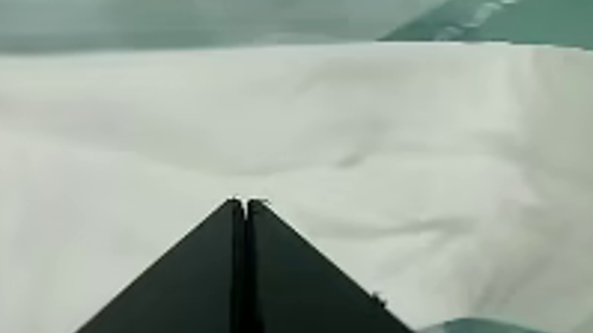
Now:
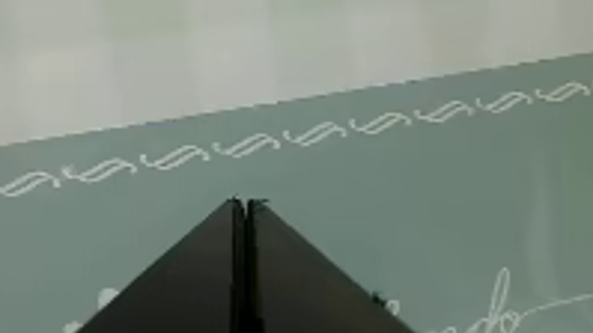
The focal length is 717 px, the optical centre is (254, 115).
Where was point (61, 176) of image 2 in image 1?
out of view
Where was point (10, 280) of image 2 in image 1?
out of view
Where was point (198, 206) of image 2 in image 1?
out of view
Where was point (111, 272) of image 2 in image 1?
out of view
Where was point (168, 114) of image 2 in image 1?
out of view
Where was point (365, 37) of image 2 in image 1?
out of view
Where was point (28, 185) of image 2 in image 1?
out of view
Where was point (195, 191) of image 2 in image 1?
out of view
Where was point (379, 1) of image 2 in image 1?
out of view
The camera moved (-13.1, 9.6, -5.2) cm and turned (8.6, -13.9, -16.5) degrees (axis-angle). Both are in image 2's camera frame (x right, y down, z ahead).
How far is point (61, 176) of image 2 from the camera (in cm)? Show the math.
Match in image 1: out of view, so can't triangulate
Depth ≈ 33.4 cm
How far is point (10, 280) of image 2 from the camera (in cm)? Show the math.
Match in image 1: out of view, so can't triangulate
Depth ≈ 32.9 cm
